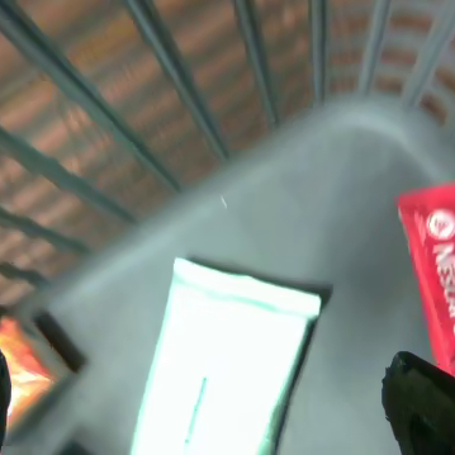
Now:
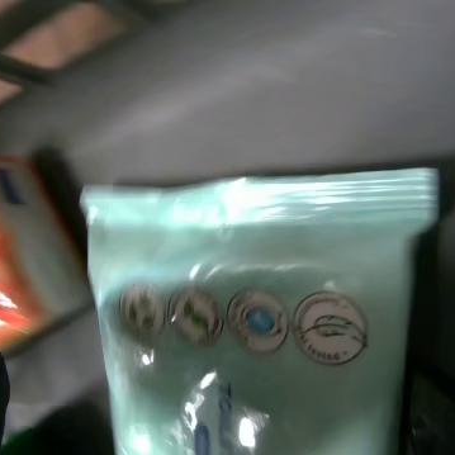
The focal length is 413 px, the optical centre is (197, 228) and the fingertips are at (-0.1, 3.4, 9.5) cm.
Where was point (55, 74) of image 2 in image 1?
[51, 279]
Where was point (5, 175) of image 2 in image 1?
[24, 324]
